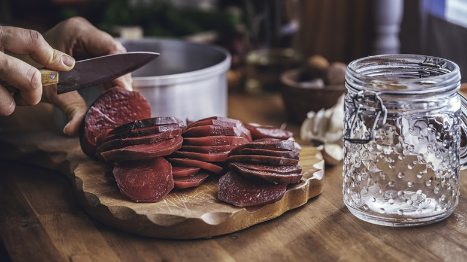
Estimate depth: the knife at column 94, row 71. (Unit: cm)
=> 75.5 centimetres.
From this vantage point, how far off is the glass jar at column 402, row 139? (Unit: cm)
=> 65.1 centimetres.
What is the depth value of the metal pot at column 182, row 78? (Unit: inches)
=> 32.3 inches.
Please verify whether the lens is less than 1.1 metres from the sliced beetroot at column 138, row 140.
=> Yes.
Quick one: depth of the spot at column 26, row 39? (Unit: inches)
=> 27.7 inches.
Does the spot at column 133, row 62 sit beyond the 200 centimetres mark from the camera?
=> No.
